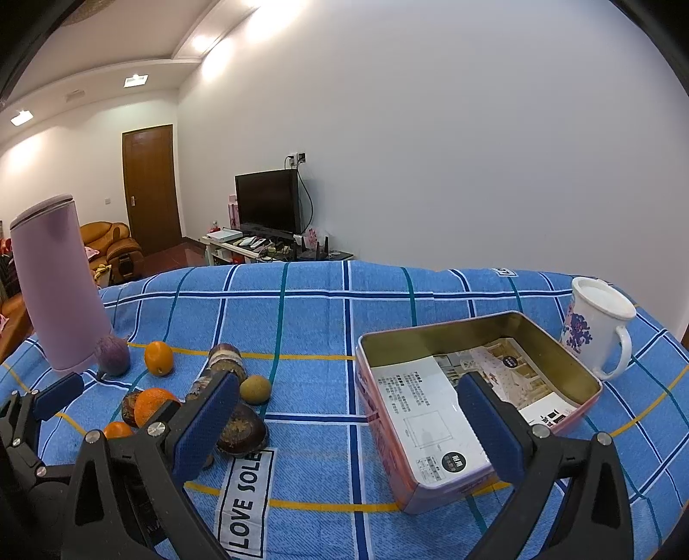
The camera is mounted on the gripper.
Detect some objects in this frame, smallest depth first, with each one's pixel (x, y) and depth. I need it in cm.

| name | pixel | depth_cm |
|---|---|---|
| dark brown vegetable | [245, 432] | 16.5 |
| white instruction paper | [440, 446] | 17.5 |
| small brown round fruit | [256, 390] | 21.1 |
| dark brown vegetable | [223, 356] | 22.4 |
| orange fruit | [158, 356] | 22.9 |
| black television | [268, 200] | 177.4 |
| brown wooden door | [150, 192] | 307.0 |

